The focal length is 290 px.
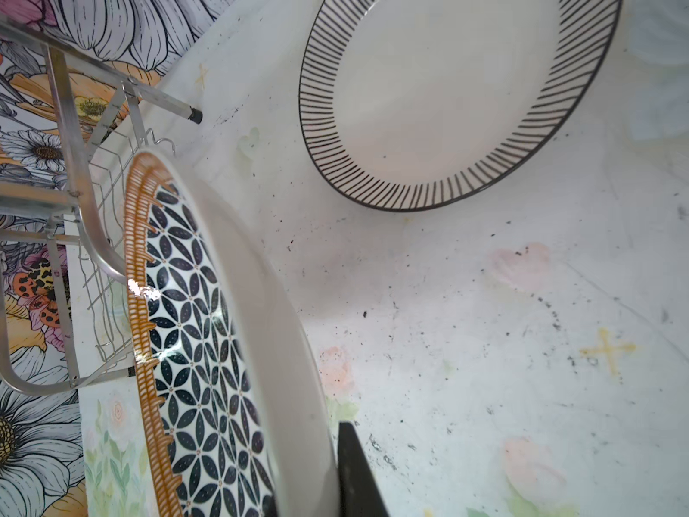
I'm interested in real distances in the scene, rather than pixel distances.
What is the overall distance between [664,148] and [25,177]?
93.9cm

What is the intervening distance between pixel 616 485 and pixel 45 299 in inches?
37.43

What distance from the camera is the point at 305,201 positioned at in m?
0.299

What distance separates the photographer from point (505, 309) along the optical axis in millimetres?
212

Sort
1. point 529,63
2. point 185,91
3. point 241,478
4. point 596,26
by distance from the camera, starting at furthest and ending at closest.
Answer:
point 185,91
point 529,63
point 596,26
point 241,478

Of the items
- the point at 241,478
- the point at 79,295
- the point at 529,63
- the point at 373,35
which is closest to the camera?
the point at 241,478

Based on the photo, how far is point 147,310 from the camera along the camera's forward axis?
18.2 centimetres

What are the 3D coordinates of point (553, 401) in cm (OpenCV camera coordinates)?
(13.7, 8.9, 19.7)

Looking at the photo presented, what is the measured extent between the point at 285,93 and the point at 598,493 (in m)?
0.397

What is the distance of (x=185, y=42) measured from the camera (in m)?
0.400

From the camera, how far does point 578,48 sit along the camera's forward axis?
17.8 centimetres

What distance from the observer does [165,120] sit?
425mm

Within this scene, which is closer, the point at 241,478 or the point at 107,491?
the point at 241,478

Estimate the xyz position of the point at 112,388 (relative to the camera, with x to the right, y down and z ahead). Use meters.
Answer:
(-0.424, 0.222, 0.488)

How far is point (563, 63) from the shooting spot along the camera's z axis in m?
0.186

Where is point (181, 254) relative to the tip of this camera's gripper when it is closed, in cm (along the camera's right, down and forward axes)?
(-8.7, -5.7, 7.0)

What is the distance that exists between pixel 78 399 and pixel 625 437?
0.907 m

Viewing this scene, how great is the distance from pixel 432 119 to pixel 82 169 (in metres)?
0.283

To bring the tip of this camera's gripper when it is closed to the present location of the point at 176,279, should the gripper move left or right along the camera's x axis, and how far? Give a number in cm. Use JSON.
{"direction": "left", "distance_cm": 9.7}

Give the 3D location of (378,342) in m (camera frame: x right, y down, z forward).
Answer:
(0.029, 0.070, 0.255)

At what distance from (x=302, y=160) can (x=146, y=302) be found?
19.3 centimetres

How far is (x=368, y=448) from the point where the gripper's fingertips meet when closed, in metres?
0.197

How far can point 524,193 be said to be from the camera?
0.692ft

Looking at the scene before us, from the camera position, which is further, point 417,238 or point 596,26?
point 417,238

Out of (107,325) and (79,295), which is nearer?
(107,325)

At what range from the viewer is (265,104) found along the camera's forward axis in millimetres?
329

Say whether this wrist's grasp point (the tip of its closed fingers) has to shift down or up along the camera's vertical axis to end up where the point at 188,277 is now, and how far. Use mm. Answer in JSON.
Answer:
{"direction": "up", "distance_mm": 44}
